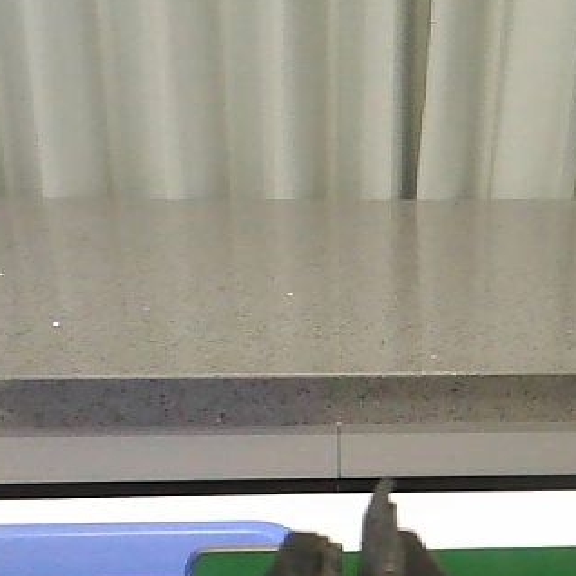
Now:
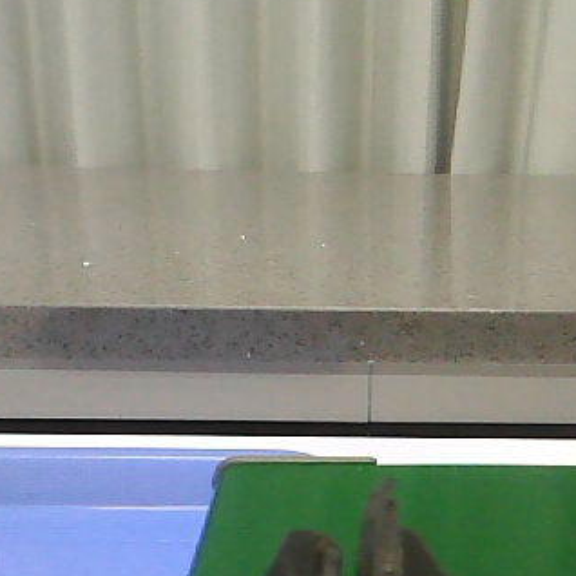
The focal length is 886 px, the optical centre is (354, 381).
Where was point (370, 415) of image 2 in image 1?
[339, 471]
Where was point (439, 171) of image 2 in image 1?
[405, 195]
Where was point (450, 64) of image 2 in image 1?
[413, 94]
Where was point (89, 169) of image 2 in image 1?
[56, 201]
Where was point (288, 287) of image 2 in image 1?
[257, 347]
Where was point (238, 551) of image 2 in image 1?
out of view
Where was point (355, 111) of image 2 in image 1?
[322, 141]
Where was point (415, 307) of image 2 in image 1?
[381, 369]
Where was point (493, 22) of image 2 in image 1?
[455, 53]
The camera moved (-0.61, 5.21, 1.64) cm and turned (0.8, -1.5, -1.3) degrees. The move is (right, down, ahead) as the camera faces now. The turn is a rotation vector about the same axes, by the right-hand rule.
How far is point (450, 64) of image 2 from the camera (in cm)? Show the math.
In image 1: (413, 94)
Lens distortion: small
Corrected for the turn = (413, 94) rotated by (-0.8, 1.5, 1.3) degrees = (442, 109)
Shift in y = 109 - 64 = 45 px
Pixels from centre = 109 - 381 = -272 px
Depth = (focal length * move down - pixels from centre * move ahead) / shift = (886 * 5.21 - (-272) * 1.64) / 45 = (4616.06 - (-446.08)) / 45 = 5062.14 / 45 = 112.5 cm
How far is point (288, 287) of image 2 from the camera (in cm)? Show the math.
In image 1: (257, 347)
Lens distortion: small
Corrected for the turn = (257, 347) rotated by (-0.8, 1.5, 1.3) degrees = (281, 358)
Shift in y = 358 - 287 = 71 px
Pixels from centre = 358 - 381 = -23 px
Depth = (focal length * move down - pixels from centre * move ahead) / shift = (886 * 5.21 - (-23) * 1.64) / 71 = (4616.06 - (-37.72)) / 71 = 4653.78 / 71 = 65.5 cm
